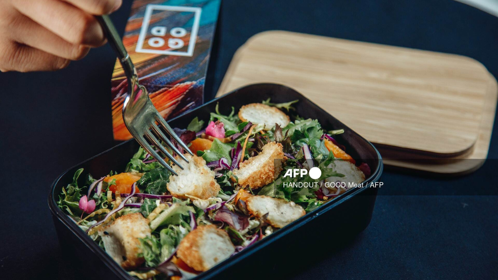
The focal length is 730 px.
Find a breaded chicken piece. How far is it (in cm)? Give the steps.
Pixel: (274, 210)
Edge pixels: (245, 203), (304, 215)
Span in the image = √((304 − 245)² + (215 − 203)²) = 60 px
True span ≈ 3.3 cm
Depth = focal length × true span / span in the image = 730 × 3.3 / 60 = 40.1 cm
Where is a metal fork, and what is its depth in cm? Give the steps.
Pixel: (142, 106)
Edge pixels: (100, 17), (174, 174)
Span in the image = √((174 − 100)² + (174 − 17)²) = 174 px
True span ≈ 9.6 cm
Depth = focal length × true span / span in the image = 730 × 9.6 / 174 = 40.3 cm
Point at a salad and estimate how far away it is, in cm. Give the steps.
Pixel: (211, 191)
Edge pixels: (87, 233), (343, 146)
Span in the image = √((343 − 87)² + (233 − 146)²) = 270 px
True span ≈ 15.6 cm
Depth = focal length × true span / span in the image = 730 × 15.6 / 270 = 42.2 cm
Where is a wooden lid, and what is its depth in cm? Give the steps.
Pixel: (375, 88)
Edge pixels: (237, 53), (480, 116)
Span in the image = √((480 − 237)² + (116 − 53)²) = 251 px
True span ≈ 19.4 cm
Depth = focal length × true span / span in the image = 730 × 19.4 / 251 = 56.4 cm
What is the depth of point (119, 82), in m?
0.488
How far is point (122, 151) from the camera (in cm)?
44.2
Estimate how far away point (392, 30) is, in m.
0.668
